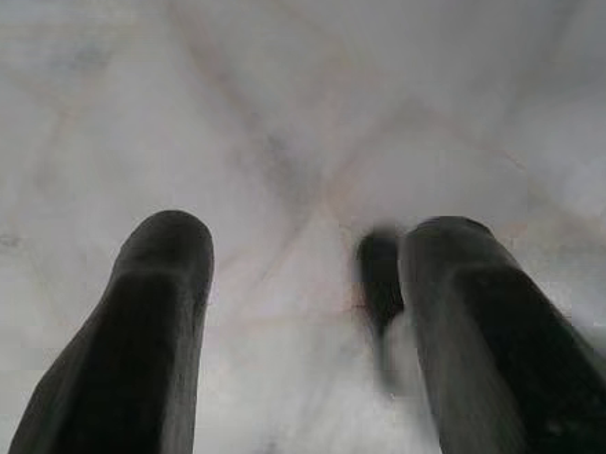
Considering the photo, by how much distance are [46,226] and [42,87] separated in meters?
0.17

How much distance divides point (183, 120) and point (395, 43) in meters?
0.25

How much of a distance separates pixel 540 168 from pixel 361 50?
0.23 metres

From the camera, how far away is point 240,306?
65.2cm

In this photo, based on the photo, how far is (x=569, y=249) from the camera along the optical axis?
24.49 inches

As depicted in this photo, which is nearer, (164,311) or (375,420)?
(164,311)

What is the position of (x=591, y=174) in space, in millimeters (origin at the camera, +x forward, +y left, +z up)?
(613, -304, 57)

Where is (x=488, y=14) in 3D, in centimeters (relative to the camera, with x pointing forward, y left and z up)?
(60.1, -19.5, 22.5)

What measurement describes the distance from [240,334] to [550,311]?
600 mm

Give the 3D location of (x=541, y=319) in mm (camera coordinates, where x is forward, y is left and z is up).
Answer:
(73, -30, -12)

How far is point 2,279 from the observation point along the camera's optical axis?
67.5 centimetres

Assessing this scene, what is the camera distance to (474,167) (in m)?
0.62

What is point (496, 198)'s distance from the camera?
62.1 cm

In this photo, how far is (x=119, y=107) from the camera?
64.0 cm

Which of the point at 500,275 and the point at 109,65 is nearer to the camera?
the point at 500,275

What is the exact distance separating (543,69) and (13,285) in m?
0.66

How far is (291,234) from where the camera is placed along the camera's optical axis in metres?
0.64

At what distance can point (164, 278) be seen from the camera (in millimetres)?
75

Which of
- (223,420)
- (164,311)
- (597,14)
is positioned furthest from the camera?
(223,420)

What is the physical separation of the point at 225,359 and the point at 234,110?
289 millimetres

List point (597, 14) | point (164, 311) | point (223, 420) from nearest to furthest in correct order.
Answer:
1. point (164, 311)
2. point (597, 14)
3. point (223, 420)

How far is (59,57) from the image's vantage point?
25.24 inches
